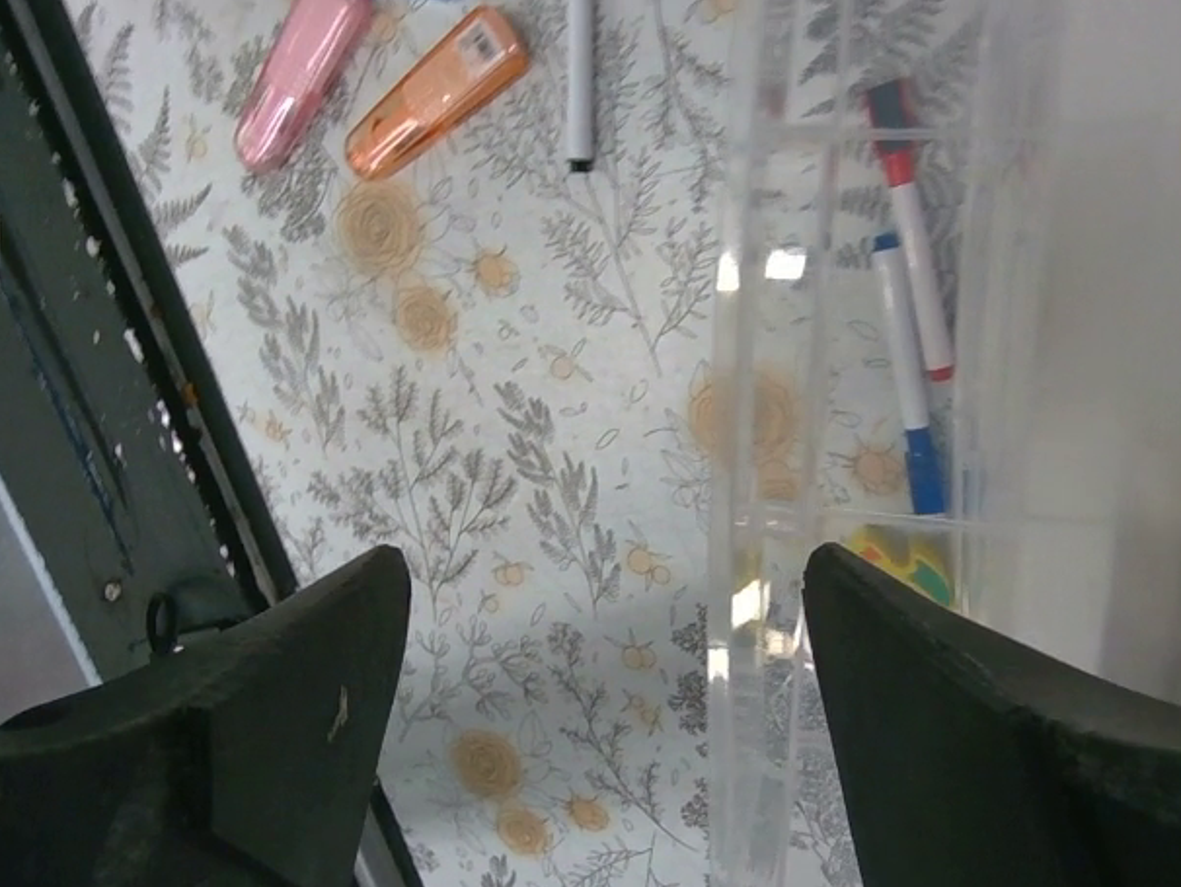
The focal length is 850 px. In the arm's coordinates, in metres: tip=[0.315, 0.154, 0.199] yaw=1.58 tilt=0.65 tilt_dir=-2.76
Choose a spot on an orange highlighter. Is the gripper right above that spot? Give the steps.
Orange highlighter: at (472, 65)
Going straight down, the gripper lands at: (744, 372)
Gap right in the picture ≈ -0.102 m
Gap up in the picture ≈ 0.115 m
Picture right, in the arm's axes = (cos(yaw), sin(yaw)) = (cos(1.58), sin(1.58)) = (-0.009, 1.000)
Picture up, in the arm's axes = (-sin(yaw), cos(yaw)) = (-1.000, -0.009)
Move = gap right × picture right + gap up × picture up = -0.102 × (-0.009, 1.000) + 0.115 × (-1.000, -0.009) = (-0.114, -0.103) m
Goal = tip + move = (0.315, 0.154) + (-0.114, -0.103) = (0.201, 0.051) m
Distance to move = √((-0.114)² + (-0.103)²) = 0.154 m
Lined up (within 0.02 m)? 0.154 ≥ 0.02, so no
